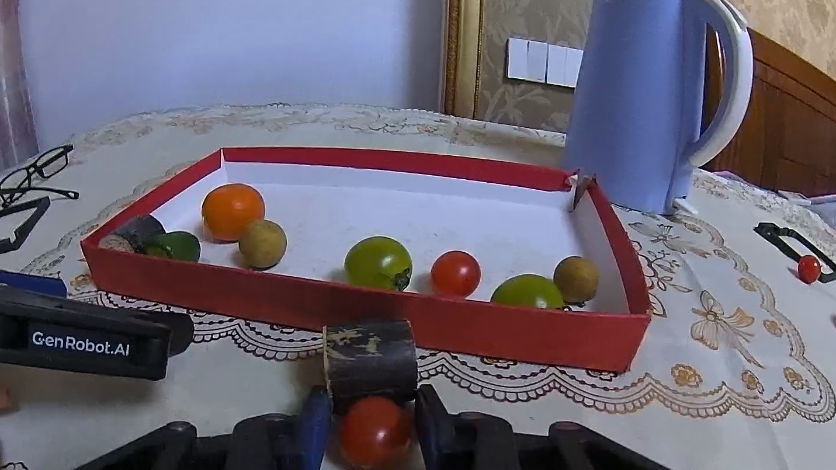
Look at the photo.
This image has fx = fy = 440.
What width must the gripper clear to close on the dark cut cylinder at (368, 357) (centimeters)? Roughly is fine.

3 centimeters.

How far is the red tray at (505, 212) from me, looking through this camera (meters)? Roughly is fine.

0.32 meters.

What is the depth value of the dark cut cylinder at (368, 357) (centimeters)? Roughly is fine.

14 centimeters.

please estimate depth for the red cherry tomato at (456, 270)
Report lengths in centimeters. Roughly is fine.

22 centimeters.

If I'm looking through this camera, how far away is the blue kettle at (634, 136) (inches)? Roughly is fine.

13 inches.

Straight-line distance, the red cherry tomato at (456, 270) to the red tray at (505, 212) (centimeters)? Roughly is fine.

12 centimeters.

